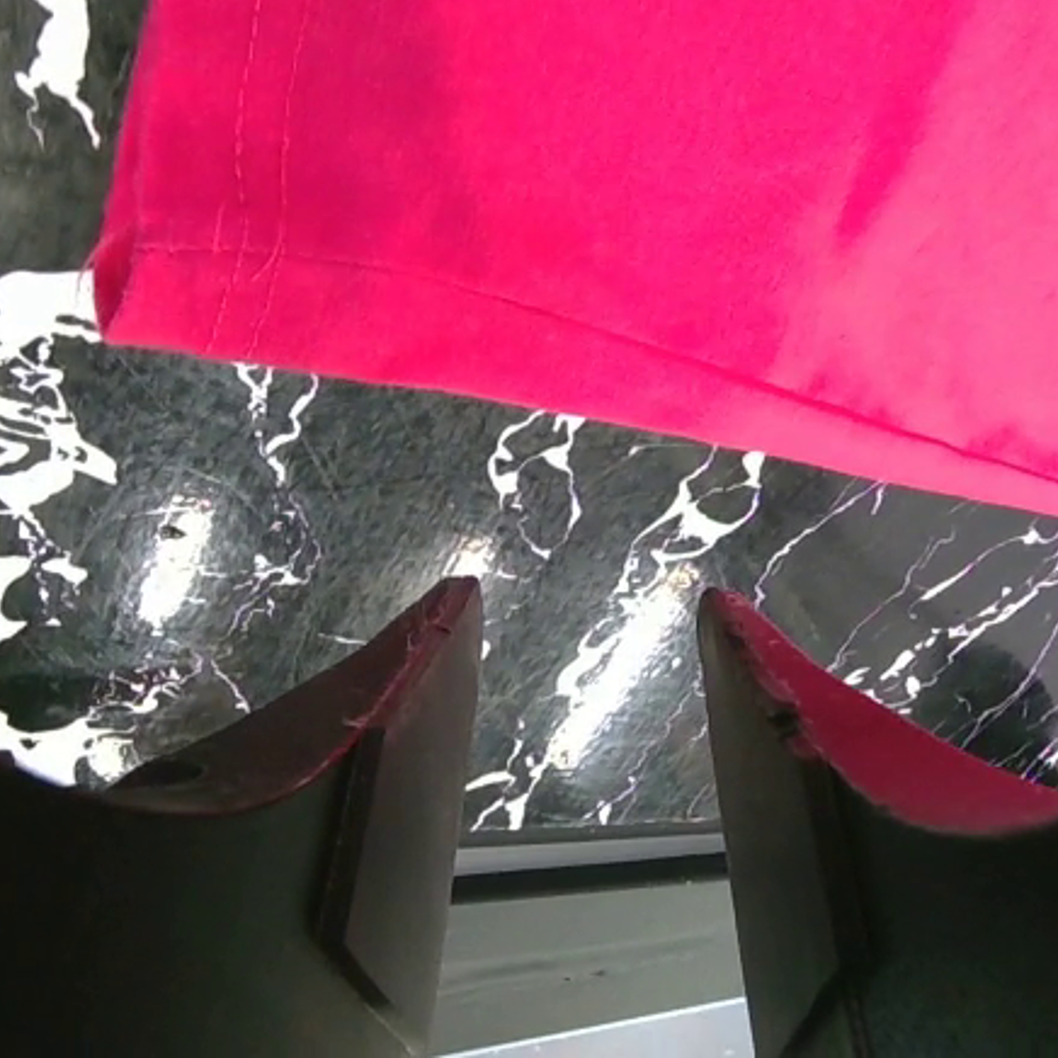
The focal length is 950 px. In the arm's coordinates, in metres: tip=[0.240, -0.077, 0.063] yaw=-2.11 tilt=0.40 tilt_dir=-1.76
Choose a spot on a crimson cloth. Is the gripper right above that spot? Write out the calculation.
Crimson cloth: at (957, 195)
Going straight down, the gripper lands at: (492, 407)
Gap right in the picture ≈ 0.097 m
Gap up in the picture ≈ 0.032 m
Picture right, in the arm's axes = (cos(yaw), sin(yaw)) = (cos(-2.11), sin(-2.11)) = (-0.513, -0.858)
Picture up, in the arm's axes = (-sin(yaw), cos(yaw)) = (0.858, -0.513)
Move = gap right · picture right + gap up · picture up = 0.097 · (-0.513, -0.858) + 0.032 · (0.858, -0.513) = (-0.022, -0.100) m
Goal = tip + move = (0.240, -0.077) + (-0.022, -0.100) = (0.218, -0.177) m
Length of the move = √((-0.022)² + (-0.100)²) = 0.102 m
Lined up (within 0.02 m)? 0.102 ≥ 0.02, so no
